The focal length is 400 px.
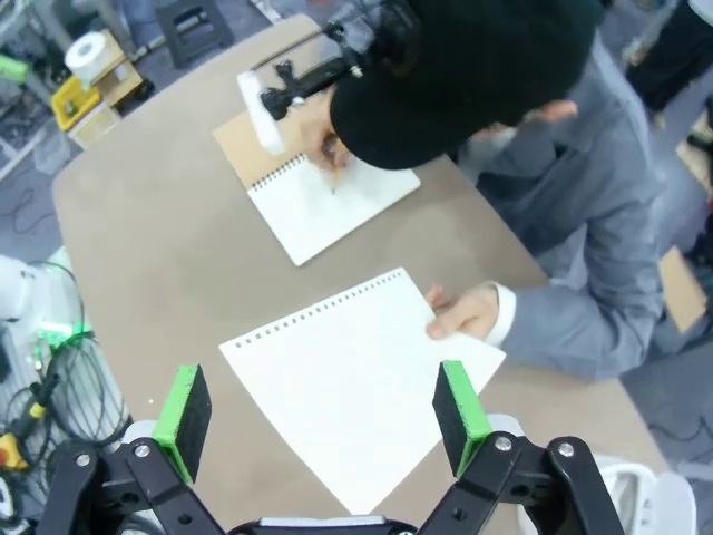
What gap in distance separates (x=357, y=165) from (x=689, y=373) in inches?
65.47

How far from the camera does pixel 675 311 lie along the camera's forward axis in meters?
0.924

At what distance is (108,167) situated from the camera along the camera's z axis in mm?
608

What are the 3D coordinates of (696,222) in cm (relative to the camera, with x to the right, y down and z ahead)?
(160.2, -25.4, 141.5)

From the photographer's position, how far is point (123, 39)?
1.697m

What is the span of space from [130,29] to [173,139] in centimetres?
215.5

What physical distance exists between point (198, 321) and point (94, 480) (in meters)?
0.478

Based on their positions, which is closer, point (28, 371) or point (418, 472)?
point (418, 472)

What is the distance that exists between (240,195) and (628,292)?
54.4 centimetres

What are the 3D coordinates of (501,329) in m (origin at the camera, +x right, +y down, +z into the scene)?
(0.159, 0.058, 0.424)

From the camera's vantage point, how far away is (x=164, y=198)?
0.581 meters

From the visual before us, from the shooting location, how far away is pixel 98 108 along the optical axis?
1.561 m

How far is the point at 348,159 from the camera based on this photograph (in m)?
0.552

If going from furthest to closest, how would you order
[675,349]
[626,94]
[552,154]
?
[675,349], [552,154], [626,94]

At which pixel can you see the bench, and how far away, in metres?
(146, 256), 0.558 metres

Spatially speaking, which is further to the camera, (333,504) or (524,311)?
(333,504)

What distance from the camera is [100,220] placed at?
0.581 meters

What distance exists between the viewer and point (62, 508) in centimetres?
6.2
